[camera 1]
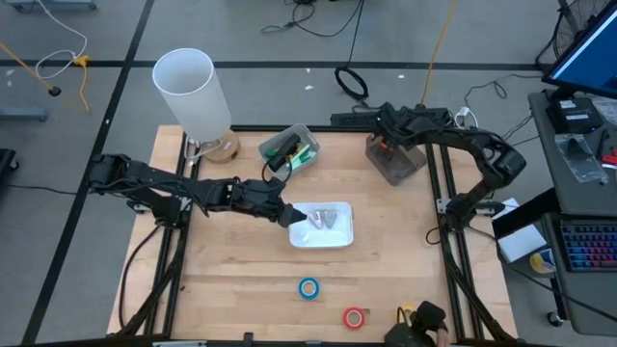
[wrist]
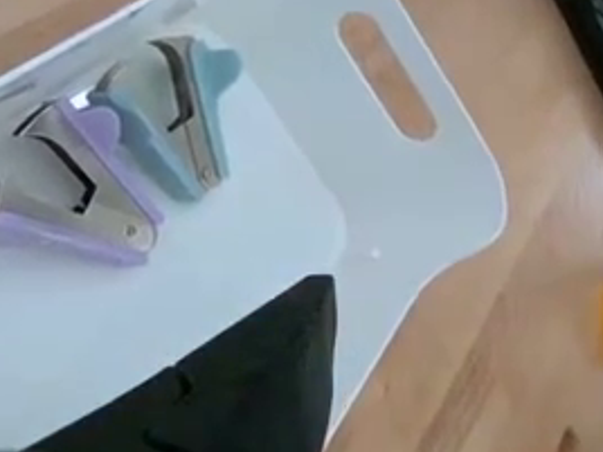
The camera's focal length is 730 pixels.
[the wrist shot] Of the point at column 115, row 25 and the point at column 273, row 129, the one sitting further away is the point at column 273, row 129.
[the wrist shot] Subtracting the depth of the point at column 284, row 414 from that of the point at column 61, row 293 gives 16.0 centimeters.
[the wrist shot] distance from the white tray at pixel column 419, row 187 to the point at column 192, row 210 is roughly 9.0 centimeters
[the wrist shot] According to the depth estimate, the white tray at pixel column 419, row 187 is 29.6 centimeters from the camera.
